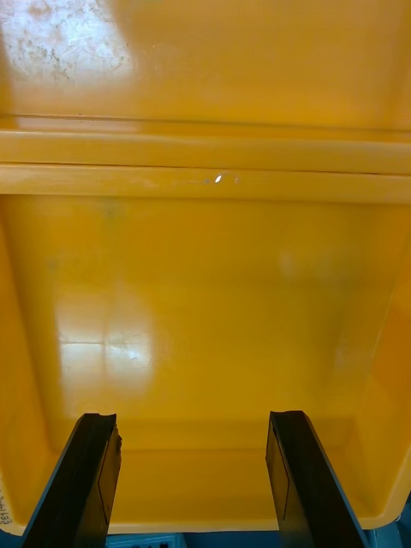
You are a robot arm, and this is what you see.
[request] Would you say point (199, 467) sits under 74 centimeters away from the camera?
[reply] Yes
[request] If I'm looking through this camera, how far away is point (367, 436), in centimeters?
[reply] 30.7 centimeters
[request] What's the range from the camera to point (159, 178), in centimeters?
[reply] 16.6 centimeters
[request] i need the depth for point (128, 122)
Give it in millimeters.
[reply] 212 millimeters
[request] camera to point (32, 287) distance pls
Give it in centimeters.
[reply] 25.9 centimeters
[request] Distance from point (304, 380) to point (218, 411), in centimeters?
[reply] 8.5 centimeters
